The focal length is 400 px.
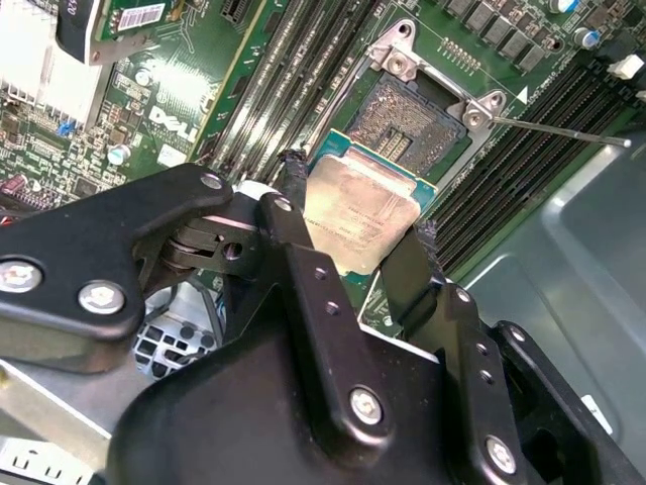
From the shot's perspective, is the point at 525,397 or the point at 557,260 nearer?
the point at 525,397

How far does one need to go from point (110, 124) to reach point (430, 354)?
0.633 feet

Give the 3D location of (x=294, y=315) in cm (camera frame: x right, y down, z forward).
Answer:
(-0.5, 1.4, 7.6)

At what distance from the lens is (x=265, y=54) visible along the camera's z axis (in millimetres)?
180

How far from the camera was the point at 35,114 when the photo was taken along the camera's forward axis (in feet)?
0.668

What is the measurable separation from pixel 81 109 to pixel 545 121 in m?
0.228

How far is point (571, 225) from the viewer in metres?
0.203

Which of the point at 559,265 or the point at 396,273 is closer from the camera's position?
the point at 396,273

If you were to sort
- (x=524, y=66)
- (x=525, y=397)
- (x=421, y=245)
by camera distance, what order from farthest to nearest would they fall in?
(x=524, y=66) → (x=421, y=245) → (x=525, y=397)

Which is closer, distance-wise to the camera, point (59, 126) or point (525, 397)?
point (525, 397)

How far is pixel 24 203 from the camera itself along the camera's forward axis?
0.229 m

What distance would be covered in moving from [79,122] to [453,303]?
7.82 inches

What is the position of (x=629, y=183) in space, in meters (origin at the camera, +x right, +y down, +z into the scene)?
(0.145, -0.027, 0.186)

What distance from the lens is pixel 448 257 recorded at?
0.242 m

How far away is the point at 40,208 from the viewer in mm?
230

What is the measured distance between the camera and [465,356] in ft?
0.289

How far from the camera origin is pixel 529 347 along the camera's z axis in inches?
4.34

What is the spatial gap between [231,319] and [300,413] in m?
0.044

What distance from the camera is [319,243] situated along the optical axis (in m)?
0.152

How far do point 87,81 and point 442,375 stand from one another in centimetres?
19.8

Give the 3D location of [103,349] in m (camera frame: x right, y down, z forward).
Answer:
(-0.032, 0.016, 0.058)

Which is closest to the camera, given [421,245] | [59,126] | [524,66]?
[421,245]

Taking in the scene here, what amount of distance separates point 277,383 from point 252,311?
1.22 inches
